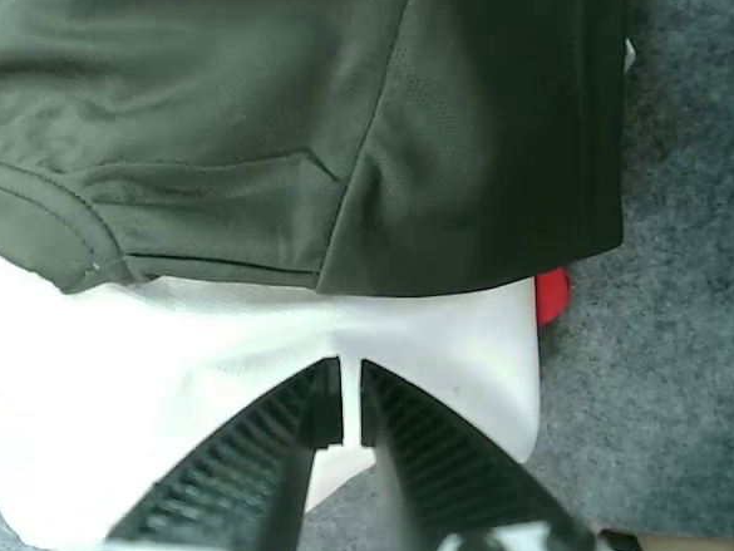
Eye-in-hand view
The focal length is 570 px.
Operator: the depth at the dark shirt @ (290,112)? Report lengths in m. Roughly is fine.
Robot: 0.15 m.
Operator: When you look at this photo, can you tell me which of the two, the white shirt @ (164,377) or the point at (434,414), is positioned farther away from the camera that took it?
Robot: The white shirt @ (164,377).
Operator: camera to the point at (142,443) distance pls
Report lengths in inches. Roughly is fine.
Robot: 6 in.
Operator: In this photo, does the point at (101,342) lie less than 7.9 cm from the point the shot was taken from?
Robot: No.
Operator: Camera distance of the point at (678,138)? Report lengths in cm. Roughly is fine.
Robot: 21 cm.
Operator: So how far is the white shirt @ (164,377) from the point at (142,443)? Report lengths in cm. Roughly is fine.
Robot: 2 cm.
